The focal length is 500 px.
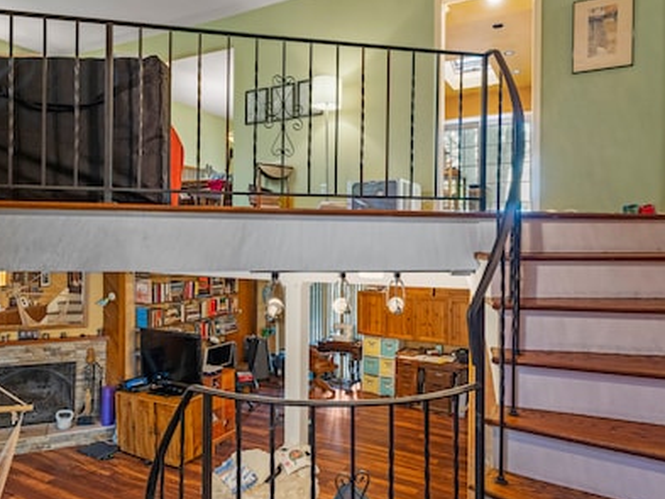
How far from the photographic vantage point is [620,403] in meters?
1.79

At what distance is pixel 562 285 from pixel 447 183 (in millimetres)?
3455

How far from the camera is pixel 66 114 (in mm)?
2469

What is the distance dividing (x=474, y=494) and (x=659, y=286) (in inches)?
50.2

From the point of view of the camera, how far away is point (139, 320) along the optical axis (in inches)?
271

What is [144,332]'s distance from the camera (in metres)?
6.64

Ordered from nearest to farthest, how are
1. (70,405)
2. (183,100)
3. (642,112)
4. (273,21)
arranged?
(642,112) → (273,21) → (70,405) → (183,100)

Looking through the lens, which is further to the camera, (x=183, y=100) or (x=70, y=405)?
(x=183, y=100)

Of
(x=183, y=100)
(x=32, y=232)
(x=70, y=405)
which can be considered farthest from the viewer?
(x=183, y=100)

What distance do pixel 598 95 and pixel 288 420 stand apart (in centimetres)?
430

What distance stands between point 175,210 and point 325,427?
518 centimetres

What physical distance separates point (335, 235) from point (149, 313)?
17.0 feet

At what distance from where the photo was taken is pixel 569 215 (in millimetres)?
2533

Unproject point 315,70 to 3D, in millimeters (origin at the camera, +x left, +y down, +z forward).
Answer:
(181, -1897, 5298)

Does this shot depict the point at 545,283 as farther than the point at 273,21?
No

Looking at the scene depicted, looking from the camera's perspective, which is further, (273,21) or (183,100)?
(183,100)

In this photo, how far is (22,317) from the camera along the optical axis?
627cm

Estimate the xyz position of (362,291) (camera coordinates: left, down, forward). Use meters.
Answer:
(-0.51, 0.72, 8.56)

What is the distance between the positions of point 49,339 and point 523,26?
22.1ft

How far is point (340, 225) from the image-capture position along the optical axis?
8.22 feet

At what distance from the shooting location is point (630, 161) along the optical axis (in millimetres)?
3824

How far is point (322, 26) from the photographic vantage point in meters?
5.18

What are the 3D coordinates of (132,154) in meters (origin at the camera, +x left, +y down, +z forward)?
(0.98, -0.47, 2.47)
